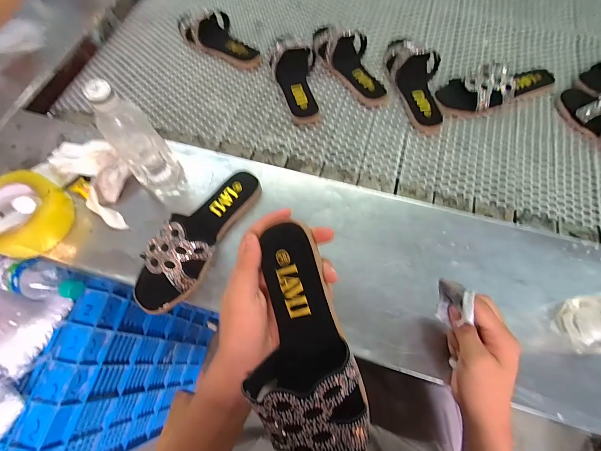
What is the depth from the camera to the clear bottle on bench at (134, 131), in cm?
42.0
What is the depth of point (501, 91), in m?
0.550
